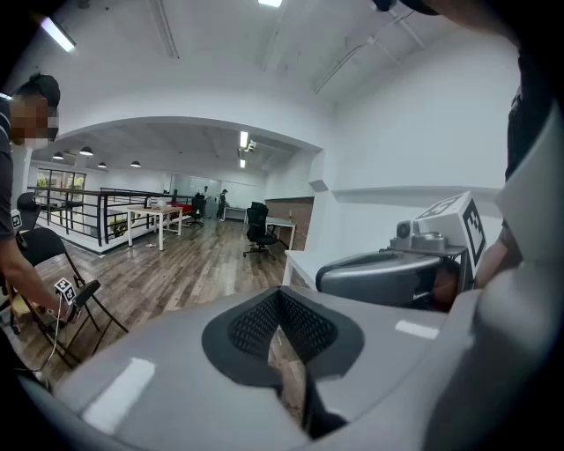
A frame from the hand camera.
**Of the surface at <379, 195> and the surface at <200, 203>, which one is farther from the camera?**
The surface at <200, 203>, by depth.

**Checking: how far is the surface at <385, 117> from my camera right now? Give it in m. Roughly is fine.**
I'd say 1.0 meters.

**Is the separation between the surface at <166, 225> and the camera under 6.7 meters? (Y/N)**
Y

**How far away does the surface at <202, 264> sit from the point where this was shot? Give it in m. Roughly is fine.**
Maybe 1.9 meters.

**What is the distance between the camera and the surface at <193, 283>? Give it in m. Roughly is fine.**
The camera is 1.5 meters from the surface at <193, 283>.

